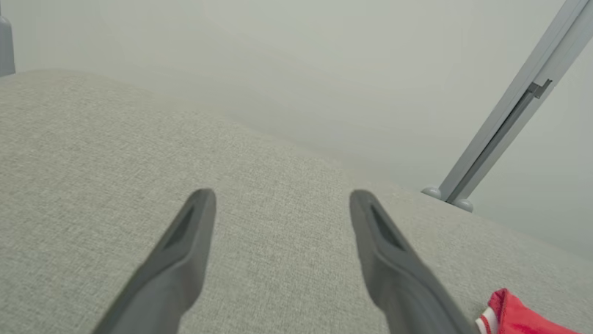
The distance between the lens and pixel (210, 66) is 709 mm.
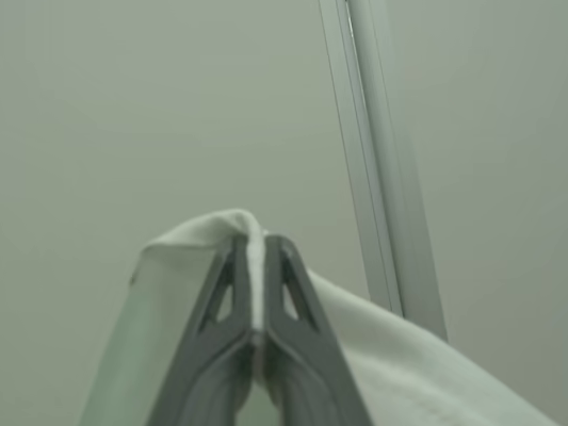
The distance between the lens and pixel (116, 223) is 489 mm.
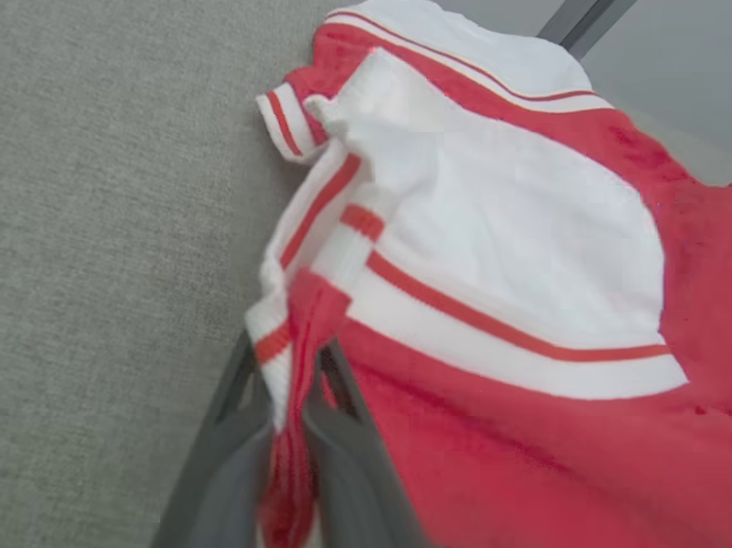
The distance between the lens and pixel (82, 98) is 176 mm.
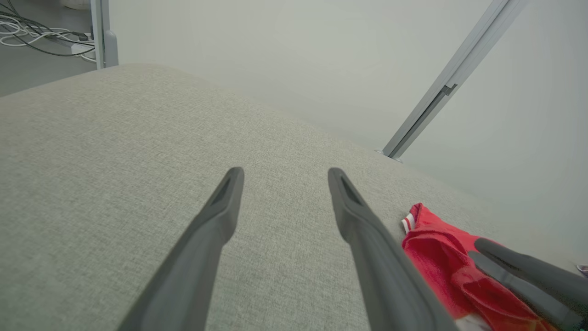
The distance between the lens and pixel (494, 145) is 657 mm.
